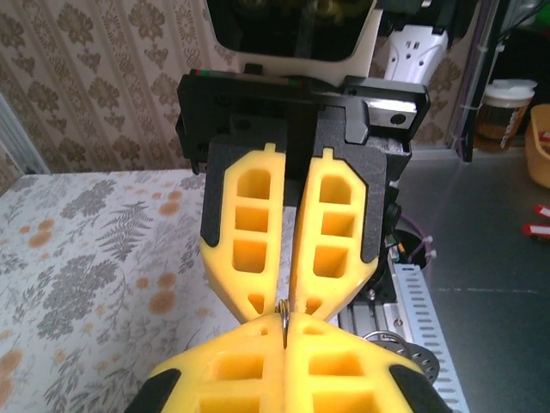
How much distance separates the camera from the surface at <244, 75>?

~130 millimeters.

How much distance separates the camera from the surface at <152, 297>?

~502 millimeters.

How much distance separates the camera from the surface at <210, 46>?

~644 millimeters.

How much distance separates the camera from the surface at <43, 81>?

~708 millimeters.

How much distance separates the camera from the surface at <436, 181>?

~665 millimeters.

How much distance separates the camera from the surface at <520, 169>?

~675 millimeters.

